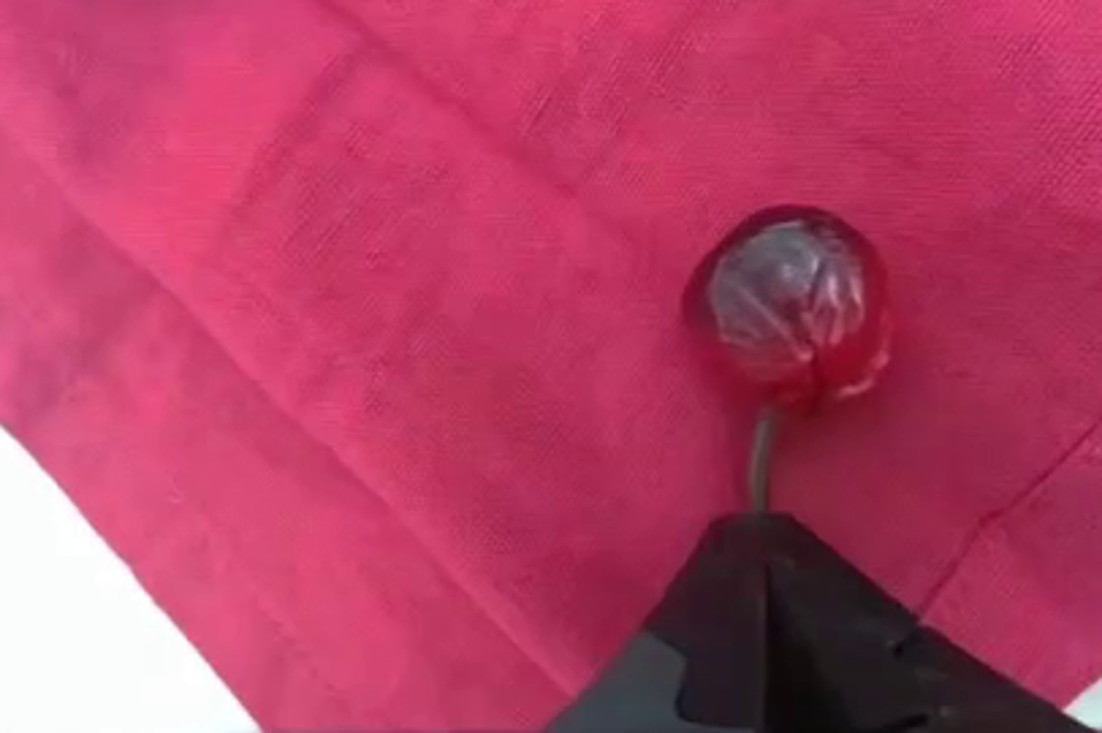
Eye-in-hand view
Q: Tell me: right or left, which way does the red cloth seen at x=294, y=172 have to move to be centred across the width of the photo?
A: right
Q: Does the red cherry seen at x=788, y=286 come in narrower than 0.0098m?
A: no
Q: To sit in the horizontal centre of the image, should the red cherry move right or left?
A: left
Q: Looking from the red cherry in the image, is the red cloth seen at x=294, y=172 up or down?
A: up
